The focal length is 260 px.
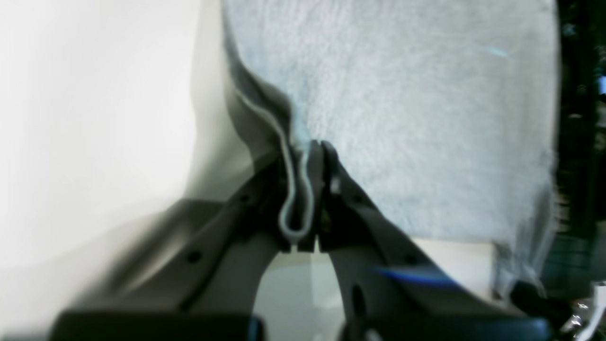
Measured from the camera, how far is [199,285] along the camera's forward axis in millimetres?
56

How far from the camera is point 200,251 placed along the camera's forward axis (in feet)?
0.212

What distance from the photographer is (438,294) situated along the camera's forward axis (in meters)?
0.054

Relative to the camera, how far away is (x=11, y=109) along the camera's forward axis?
8.6cm

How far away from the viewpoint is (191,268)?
60mm

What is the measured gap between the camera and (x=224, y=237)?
7.0 centimetres

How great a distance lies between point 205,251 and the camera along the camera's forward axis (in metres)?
0.065

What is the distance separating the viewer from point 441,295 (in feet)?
0.177
